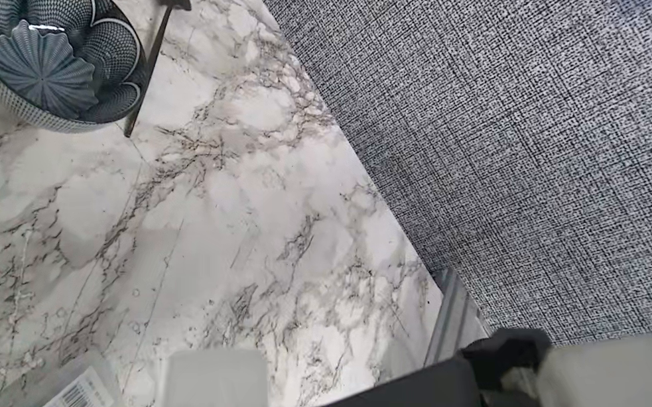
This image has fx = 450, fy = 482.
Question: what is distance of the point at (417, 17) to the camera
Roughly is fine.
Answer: 612 millimeters

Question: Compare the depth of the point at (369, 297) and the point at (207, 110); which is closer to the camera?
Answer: the point at (207, 110)

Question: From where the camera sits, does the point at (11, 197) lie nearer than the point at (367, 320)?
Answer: yes

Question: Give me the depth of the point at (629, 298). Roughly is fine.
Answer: 671 millimeters

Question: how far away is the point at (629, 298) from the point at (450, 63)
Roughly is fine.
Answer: 364 millimeters

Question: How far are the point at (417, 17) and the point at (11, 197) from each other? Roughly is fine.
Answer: 530 millimeters

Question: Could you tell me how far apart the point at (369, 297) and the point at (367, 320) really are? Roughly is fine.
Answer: 27 millimeters

